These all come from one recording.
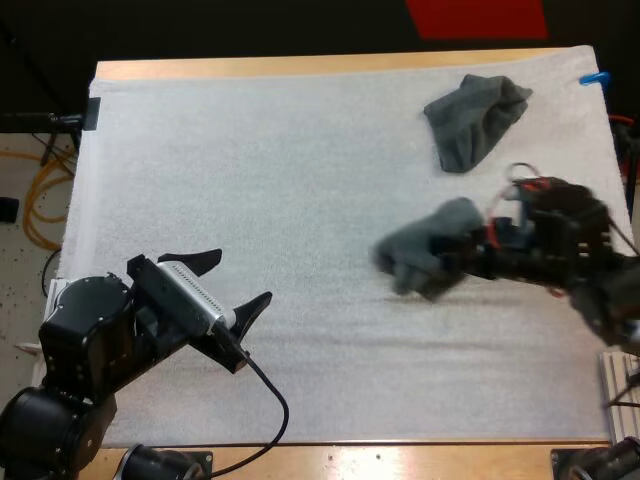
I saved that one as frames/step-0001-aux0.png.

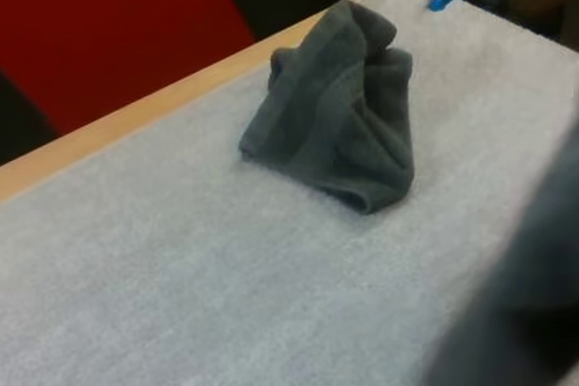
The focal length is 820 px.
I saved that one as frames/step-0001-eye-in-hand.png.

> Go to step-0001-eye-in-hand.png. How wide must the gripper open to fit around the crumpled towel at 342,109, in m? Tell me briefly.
About 0.111 m.
